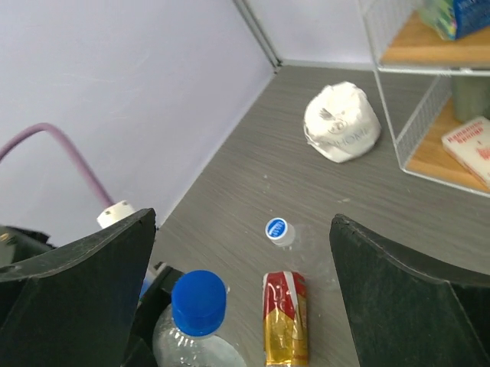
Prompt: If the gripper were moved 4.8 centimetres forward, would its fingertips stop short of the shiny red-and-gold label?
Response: yes

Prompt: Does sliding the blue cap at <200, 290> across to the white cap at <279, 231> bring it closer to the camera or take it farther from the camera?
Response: farther

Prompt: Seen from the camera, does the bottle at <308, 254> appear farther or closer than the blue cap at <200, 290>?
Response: farther

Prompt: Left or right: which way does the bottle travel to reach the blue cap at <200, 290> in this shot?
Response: left

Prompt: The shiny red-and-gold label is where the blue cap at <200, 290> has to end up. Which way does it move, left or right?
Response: right

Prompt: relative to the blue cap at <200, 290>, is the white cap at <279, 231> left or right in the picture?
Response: right

